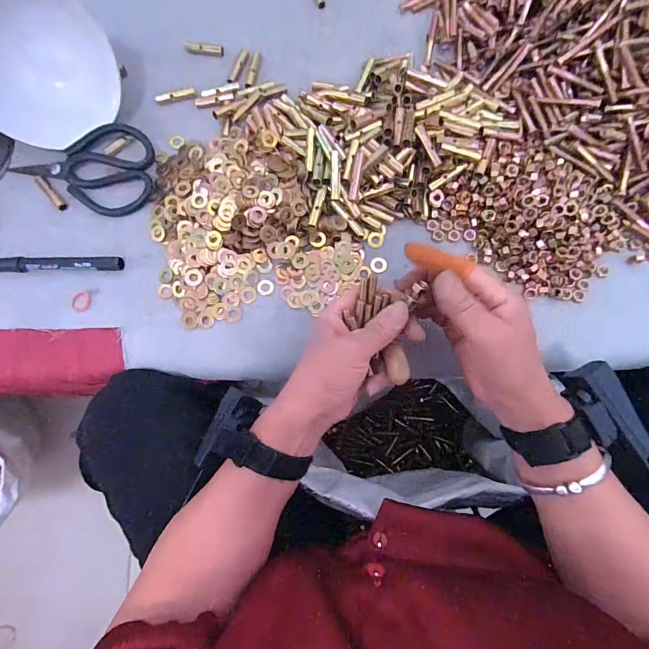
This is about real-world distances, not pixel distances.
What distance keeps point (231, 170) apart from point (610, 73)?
1.216ft

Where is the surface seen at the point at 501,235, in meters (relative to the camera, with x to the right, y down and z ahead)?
(0.175, -0.088, 0.365)

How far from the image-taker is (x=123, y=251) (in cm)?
38.1

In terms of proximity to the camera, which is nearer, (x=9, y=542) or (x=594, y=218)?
(x=594, y=218)

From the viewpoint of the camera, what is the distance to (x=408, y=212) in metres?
0.38

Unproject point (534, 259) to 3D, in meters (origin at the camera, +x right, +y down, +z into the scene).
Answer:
(0.203, -0.063, 0.356)

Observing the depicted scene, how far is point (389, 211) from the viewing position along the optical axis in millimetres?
382

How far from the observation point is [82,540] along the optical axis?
0.79 m

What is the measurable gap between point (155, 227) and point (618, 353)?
0.47 meters

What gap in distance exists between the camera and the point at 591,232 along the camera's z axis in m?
0.36

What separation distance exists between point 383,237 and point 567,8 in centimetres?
26.9

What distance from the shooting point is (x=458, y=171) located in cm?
36.9

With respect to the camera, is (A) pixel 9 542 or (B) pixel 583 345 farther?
(A) pixel 9 542

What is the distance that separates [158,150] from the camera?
0.39m

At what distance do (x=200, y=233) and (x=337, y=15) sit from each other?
306 mm

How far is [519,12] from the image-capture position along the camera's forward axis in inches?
14.62

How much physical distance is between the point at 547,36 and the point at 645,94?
0.353 ft

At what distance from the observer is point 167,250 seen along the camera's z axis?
1.233 feet

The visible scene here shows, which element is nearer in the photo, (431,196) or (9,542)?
(431,196)

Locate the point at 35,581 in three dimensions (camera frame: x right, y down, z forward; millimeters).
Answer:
(-572, 509, 727)

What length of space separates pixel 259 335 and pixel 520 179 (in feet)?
0.97
